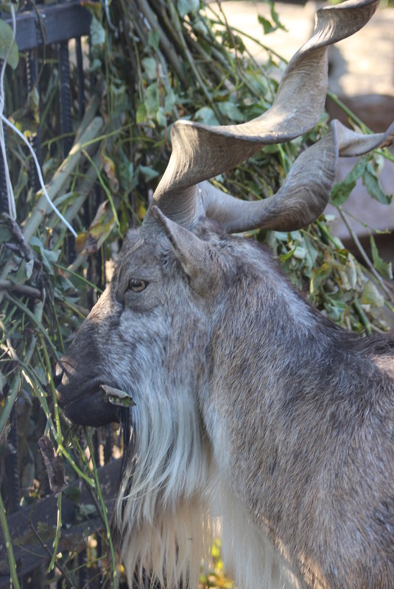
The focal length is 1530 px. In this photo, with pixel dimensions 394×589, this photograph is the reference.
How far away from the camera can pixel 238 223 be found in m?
5.54

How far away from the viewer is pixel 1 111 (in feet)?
20.3

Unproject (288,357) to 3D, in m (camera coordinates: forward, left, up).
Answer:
(4.97, -0.30, -0.21)

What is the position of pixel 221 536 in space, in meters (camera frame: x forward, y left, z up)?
(5.43, -0.09, -0.86)

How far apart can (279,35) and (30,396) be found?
733 cm

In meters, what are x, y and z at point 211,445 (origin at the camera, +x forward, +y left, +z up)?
(5.22, -0.05, -0.52)

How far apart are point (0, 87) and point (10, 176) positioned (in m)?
1.51

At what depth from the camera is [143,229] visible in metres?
5.28

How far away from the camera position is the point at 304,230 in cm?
740

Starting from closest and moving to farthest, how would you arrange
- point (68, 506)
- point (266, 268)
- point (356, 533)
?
point (356, 533), point (266, 268), point (68, 506)

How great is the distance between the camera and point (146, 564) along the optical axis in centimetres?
582

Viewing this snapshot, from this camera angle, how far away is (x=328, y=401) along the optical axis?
15.7ft

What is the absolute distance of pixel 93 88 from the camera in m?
7.92

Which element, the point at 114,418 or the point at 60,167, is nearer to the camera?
the point at 114,418

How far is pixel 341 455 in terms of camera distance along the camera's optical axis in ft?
15.0

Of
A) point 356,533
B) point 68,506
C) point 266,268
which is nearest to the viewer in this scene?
point 356,533

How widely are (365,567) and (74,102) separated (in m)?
4.60

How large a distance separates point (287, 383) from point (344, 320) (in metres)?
2.69

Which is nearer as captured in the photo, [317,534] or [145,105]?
[317,534]

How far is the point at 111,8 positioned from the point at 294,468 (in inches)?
149

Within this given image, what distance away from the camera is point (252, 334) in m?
5.01

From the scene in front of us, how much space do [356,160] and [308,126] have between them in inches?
300

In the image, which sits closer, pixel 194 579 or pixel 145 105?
pixel 194 579
